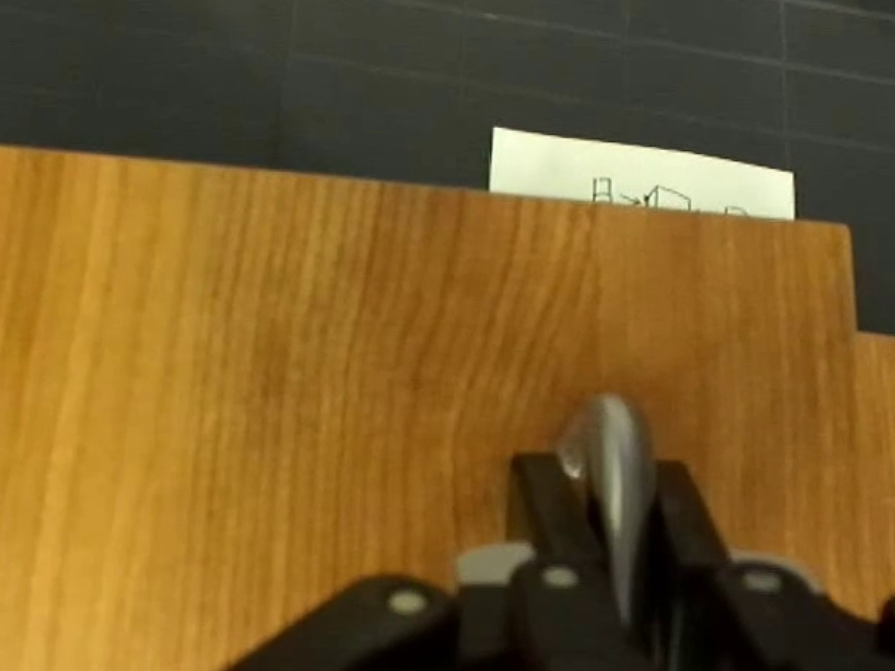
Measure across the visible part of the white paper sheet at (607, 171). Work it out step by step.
Actual size ≈ 18.2 cm
Edges: (490, 159), (792, 192)
Apparent size = √((792 - 490)² + (192 - 159)²) = 304 px
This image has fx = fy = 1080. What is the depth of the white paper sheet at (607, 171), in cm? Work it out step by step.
Distance from the camera = focal length · actual size / apparent size = 1080 · 18.2 / 304 = 64.7 cm
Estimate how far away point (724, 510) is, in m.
0.228
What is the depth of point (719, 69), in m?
0.654
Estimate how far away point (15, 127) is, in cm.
57.6
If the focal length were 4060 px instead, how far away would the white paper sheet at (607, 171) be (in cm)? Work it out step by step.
Distance from the camera = focal length · actual size / apparent size = 4060 · 18.2 / 304 = 243.1 cm
